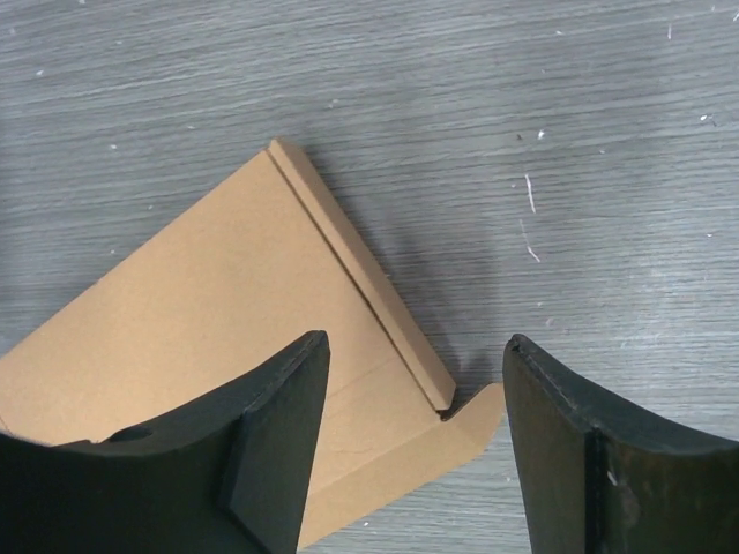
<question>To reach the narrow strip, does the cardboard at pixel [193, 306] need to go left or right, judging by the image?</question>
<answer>right</answer>
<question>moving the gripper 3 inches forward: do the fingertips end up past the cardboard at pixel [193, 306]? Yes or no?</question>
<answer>yes</answer>
